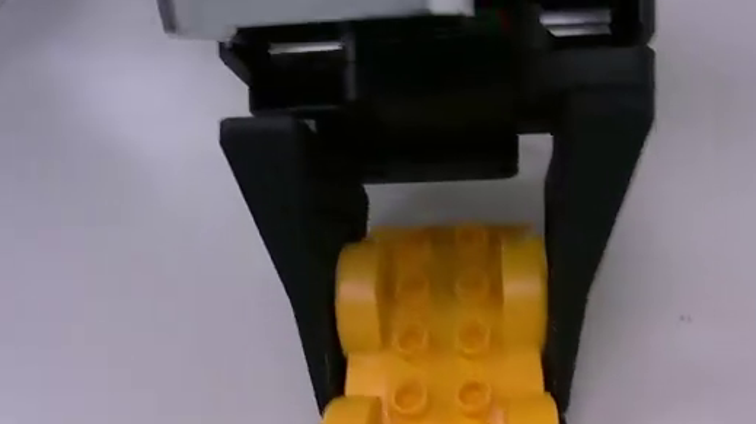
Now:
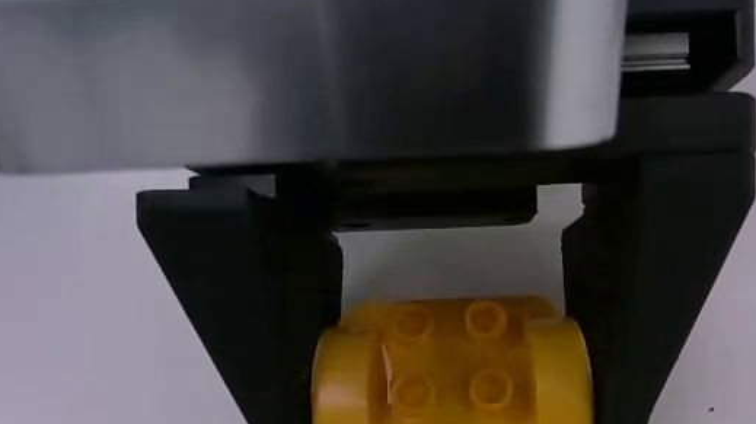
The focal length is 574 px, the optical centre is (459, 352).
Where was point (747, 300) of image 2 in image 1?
[725, 256]
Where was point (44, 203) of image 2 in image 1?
[145, 187]
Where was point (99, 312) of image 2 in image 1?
[192, 268]
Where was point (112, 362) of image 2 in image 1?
[203, 305]
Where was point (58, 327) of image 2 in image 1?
[159, 280]
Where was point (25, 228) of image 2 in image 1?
[131, 206]
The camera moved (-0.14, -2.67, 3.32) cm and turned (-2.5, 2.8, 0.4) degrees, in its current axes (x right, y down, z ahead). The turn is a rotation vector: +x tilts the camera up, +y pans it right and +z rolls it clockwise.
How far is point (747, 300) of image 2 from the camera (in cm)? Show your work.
In image 1: (725, 256)
Lens distortion: small
With the camera's turn undone = (725, 256) rotated by (2.5, -2.8, -0.4) degrees = (693, 231)
Shift in y = 231 − 300 = -69 px
Pixels from centre = 231 − 352 = -121 px
Depth = (focal length × move down − pixels from centre × move ahead) ÷ shift = (574 × (-2.67) − (-121) × 3.32) ÷ (-69) = (-1532.58 − (-401.72)) ÷ (-69) = -1130.86 ÷ (-69) = 16.4 cm
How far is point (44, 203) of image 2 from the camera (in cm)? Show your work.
In image 1: (145, 187)
Lens distortion: small
With the camera's turn undone = (145, 187) rotated by (2.5, -2.8, -0.4) degrees = (102, 157)
Shift in x = 102 − 44 = 58 px
Pixels from centre = 102 − 459 = -357 px
Depth = (focal length × move right − pixels from centre × move ahead) ÷ shift = (574 × (-0.14) − (-357) × 3.32) ÷ 58 = (-80.36 − (-1185.24)) ÷ 58 = 1104.88 ÷ 58 = 19.0 cm
